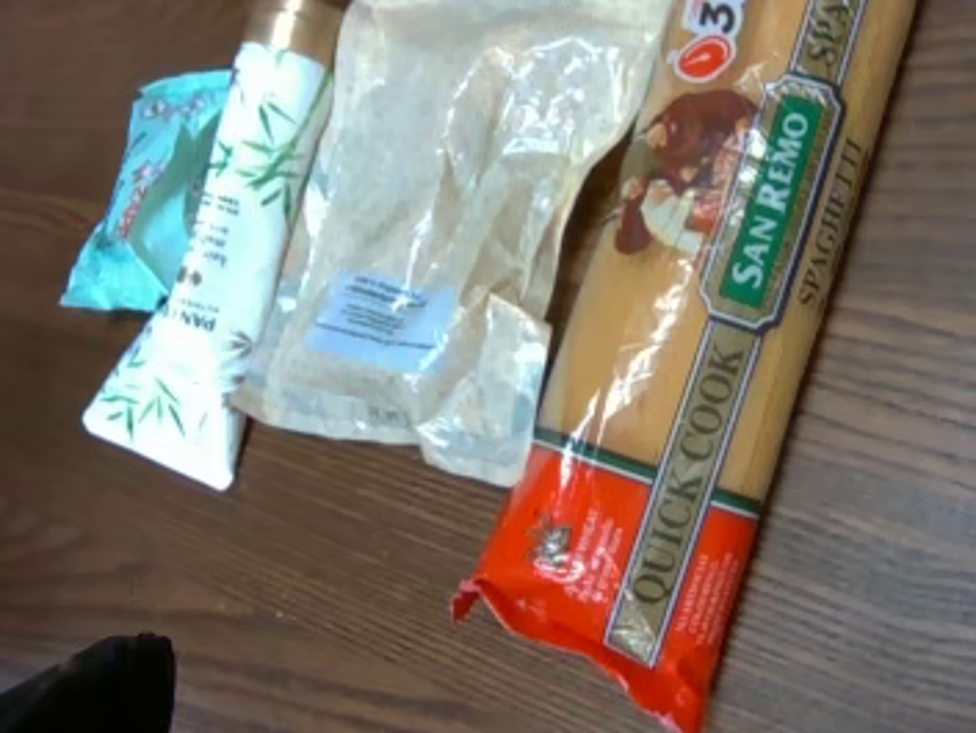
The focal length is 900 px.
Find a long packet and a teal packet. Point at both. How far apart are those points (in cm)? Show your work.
Long packet: pixel (620, 543), depth ≈ 26.3 cm
Teal packet: pixel (128, 261), depth ≈ 40.3 cm
Gap in the image plane ≈ 24.0 cm
Depth gap = 40.3 − 26.3 = 14.0 cm
Total distance = √(gap in the image plane² + depth gap²) = √(24.0² + 14.0²) = 27.8 cm
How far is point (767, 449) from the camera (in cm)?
27.0
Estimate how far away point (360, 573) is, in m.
0.346
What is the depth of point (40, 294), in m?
0.487
